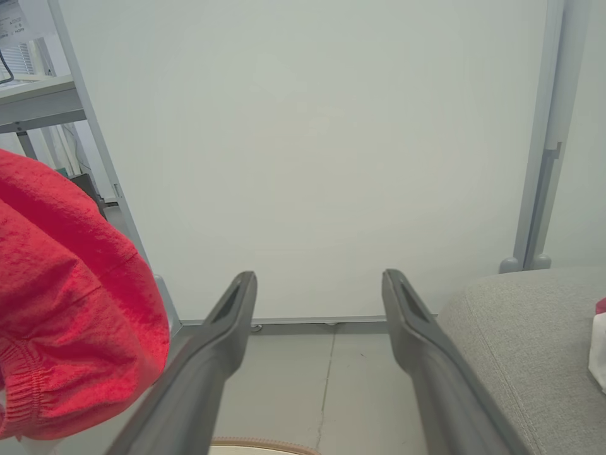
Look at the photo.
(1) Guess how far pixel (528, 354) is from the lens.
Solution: 0.316 metres.
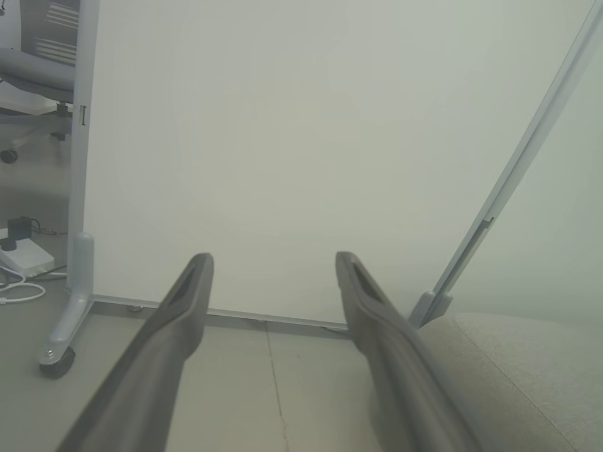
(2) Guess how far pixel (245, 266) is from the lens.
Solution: 0.769 metres.
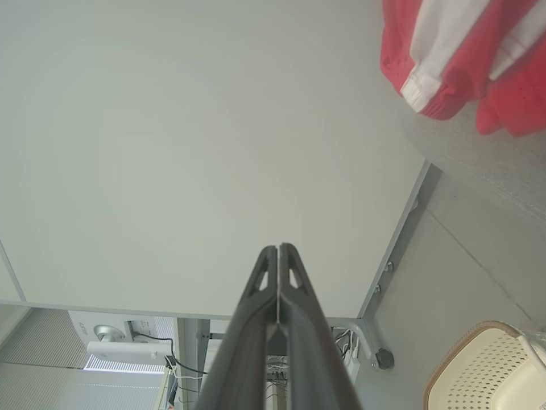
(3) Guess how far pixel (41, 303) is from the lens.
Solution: 0.899 metres.
